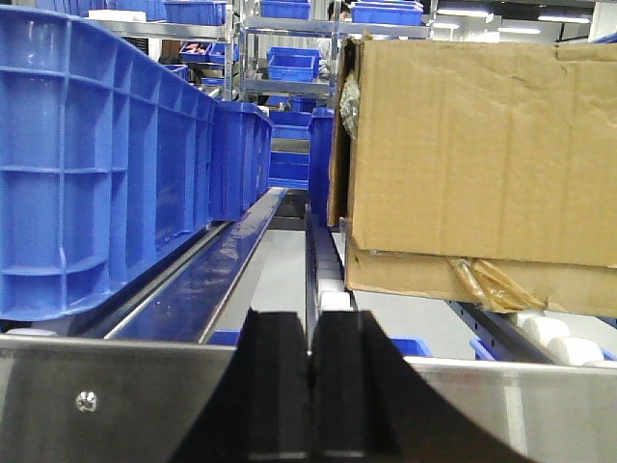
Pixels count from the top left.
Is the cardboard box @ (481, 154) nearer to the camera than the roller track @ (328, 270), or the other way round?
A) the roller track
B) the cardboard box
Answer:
B) the cardboard box
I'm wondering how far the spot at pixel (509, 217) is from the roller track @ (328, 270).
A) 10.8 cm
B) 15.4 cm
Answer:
B) 15.4 cm
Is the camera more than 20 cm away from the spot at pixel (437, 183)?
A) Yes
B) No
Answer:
A) Yes
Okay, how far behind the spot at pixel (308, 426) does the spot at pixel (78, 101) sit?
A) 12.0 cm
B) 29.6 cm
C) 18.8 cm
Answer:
C) 18.8 cm
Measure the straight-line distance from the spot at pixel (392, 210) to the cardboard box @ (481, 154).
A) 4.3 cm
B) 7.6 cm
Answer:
B) 7.6 cm
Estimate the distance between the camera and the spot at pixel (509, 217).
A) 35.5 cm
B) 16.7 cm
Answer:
A) 35.5 cm
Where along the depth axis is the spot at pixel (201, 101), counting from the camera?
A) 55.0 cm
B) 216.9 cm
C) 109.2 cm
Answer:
A) 55.0 cm
